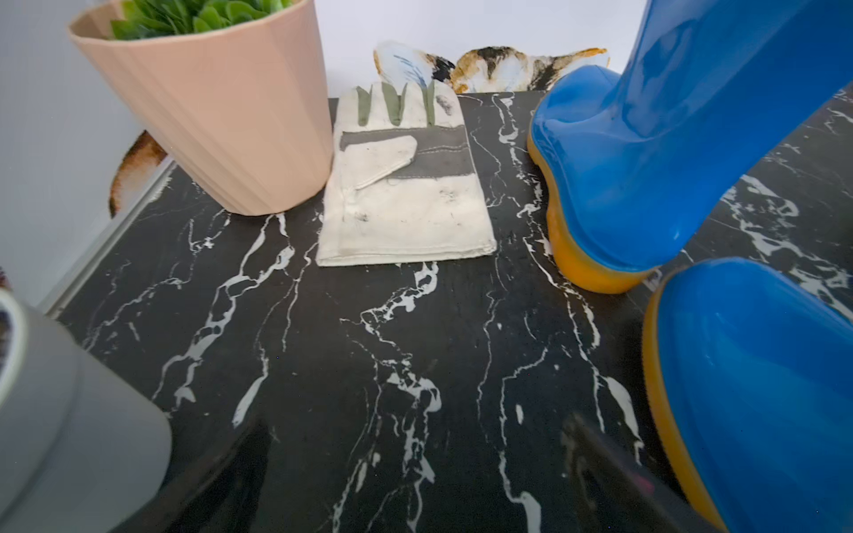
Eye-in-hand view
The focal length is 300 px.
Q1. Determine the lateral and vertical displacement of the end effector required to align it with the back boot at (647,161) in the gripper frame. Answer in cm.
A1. Move the gripper 10.7 cm right and 6.4 cm up.

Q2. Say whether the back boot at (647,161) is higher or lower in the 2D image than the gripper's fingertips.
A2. The back boot at (647,161) is higher in the 2D image.

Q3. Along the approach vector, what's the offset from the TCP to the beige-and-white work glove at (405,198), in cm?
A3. 18.4 cm.

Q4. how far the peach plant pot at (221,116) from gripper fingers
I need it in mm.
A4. It's 190 mm.

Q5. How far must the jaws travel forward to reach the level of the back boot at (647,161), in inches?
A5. 3.2 in in the pointing direction.

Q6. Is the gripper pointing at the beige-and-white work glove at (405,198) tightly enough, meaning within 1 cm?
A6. no

